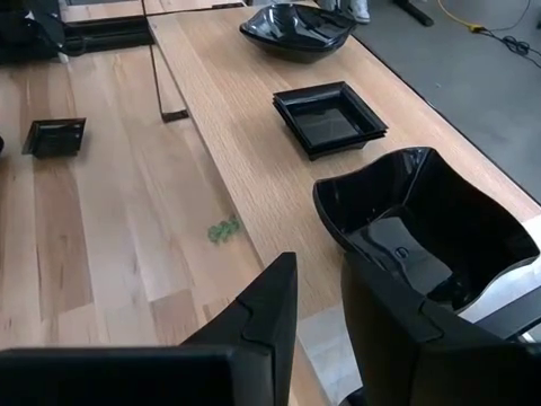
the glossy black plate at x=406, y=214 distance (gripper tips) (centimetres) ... 12.9
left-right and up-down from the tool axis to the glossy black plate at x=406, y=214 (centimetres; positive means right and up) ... 6.1, -2.9
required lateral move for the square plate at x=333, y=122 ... right
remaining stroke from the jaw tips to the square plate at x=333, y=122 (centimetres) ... 17.7
